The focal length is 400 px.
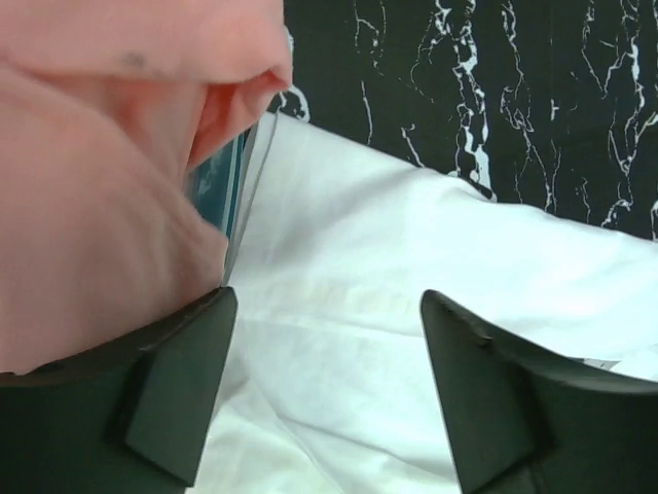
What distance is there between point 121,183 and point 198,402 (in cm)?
6.4

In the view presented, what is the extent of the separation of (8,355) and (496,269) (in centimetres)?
26.6

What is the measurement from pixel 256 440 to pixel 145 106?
19.0 cm

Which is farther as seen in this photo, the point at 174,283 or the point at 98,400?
the point at 174,283

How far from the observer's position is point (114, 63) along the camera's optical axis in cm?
8.9

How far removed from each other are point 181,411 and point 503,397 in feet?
0.256

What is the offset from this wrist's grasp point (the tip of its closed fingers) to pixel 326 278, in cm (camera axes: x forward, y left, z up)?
(9.3, 0.1, 0.3)

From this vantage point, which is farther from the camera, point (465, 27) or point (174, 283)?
point (465, 27)

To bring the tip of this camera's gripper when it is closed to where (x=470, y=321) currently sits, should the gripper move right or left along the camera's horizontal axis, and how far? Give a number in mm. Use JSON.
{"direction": "right", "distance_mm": 40}

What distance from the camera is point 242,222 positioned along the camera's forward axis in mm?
225

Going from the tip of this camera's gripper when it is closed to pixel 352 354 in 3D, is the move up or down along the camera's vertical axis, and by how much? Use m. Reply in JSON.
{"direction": "down", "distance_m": 0.045}

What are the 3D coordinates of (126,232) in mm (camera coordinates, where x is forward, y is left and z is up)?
(102, 52, 5)

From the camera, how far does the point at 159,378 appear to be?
3.51 inches

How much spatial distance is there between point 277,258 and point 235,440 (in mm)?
104

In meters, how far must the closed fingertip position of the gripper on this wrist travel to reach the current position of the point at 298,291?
0.091

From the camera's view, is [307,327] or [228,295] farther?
[307,327]

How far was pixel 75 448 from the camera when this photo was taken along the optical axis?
62mm

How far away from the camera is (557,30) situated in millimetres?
305

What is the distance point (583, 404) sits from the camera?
57 mm

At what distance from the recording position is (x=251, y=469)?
0.222 metres

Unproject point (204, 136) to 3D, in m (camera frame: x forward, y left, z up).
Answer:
(0.131, 0.042, 0.038)

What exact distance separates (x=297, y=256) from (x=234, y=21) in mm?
149

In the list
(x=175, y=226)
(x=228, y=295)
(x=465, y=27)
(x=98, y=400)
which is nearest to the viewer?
(x=98, y=400)

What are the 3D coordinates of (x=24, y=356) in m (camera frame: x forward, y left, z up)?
(0.090, 0.069, -0.024)

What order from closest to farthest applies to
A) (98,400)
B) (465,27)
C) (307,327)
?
(98,400) → (307,327) → (465,27)

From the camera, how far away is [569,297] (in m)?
0.302

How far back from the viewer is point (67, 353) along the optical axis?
0.096 metres
